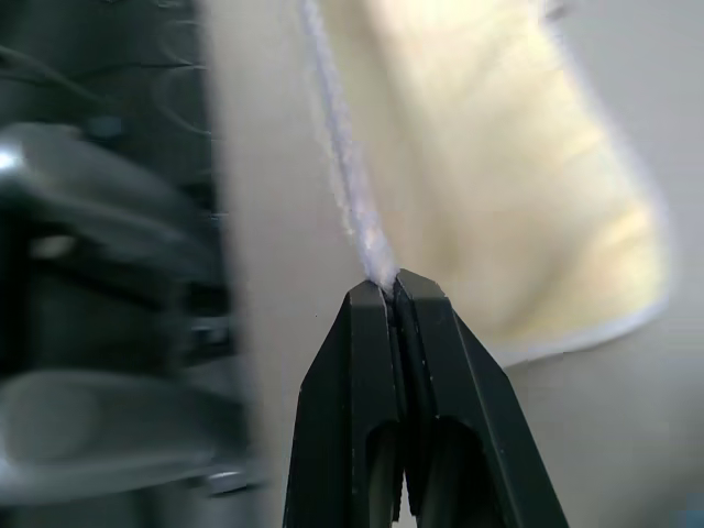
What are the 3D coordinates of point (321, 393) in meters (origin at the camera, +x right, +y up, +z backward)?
(-0.004, -0.019, -0.063)

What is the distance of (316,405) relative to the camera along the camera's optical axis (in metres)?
0.062

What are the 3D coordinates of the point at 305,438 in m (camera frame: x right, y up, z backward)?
(-0.006, -0.024, -0.058)

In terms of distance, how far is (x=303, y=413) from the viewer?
61 millimetres

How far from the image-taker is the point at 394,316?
8.1cm

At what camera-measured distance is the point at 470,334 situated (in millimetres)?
71

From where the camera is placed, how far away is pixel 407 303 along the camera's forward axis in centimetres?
7.6

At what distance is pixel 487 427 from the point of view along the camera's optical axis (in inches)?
2.26

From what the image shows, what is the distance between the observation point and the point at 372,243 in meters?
0.105

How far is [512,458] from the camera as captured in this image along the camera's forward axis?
0.184 ft

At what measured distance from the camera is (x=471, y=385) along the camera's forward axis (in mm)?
62

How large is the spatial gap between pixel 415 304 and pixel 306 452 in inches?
1.20

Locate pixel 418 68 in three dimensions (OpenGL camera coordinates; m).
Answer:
(0.043, 0.116, -0.263)

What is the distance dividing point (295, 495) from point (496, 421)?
1.12 inches

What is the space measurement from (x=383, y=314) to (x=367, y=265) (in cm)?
2.4
